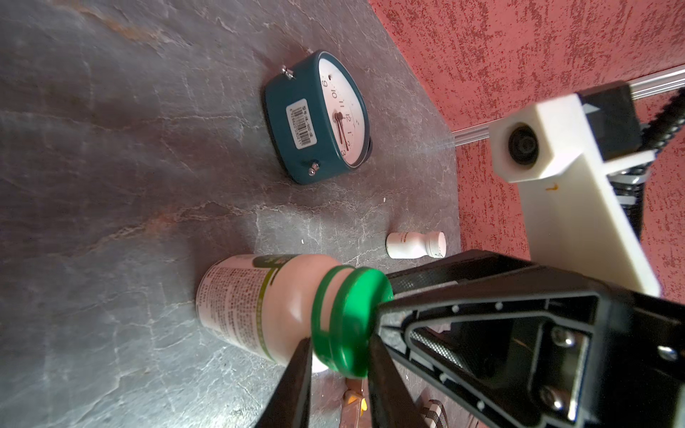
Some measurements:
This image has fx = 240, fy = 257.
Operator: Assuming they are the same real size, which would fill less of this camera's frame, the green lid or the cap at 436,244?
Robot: The cap
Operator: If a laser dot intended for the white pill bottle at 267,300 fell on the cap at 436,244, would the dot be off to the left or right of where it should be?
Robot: Right
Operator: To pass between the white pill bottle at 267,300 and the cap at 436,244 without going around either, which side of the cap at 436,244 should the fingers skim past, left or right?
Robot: Left
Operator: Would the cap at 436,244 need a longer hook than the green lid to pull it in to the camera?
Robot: Yes
